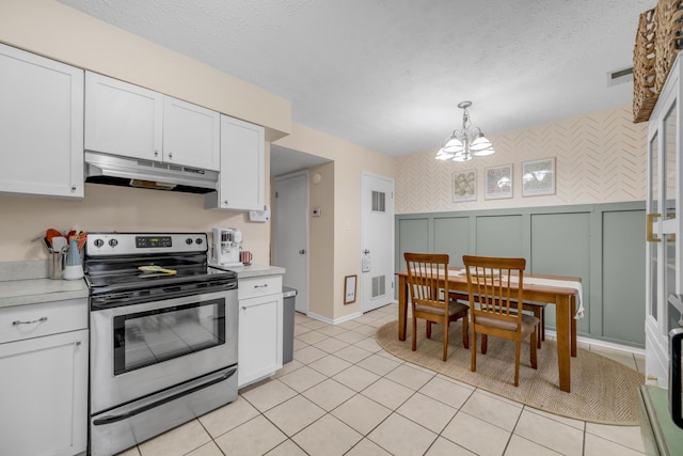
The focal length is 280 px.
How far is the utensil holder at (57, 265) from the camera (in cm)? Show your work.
Opposite edges: (57, 251), (54, 279)
Actual size ≈ 17.9 cm
Size in the image = sqrt((57 - 54)^2 + (279 - 251)^2) = 28 px
Depth = focal length * actual size / size in the image = 280 * 17.9 / 28 = 179.0 cm
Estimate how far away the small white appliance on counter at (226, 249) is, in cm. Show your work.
Opposite edges: (226, 228), (226, 266)
Actual size ≈ 32.0 cm
Size in the image = 266 - 228 = 38 px
Depth = focal length * actual size / size in the image = 280 * 32.0 / 38 = 235.8 cm
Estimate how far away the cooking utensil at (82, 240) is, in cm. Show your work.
Opposite edges: (83, 231), (80, 250)
Actual size ≈ 12.5 cm
Size in the image = sqrt((83 - 80)^2 + (250 - 231)^2) = 19 px
Depth = focal length * actual size / size in the image = 280 * 12.5 / 19 = 184.2 cm
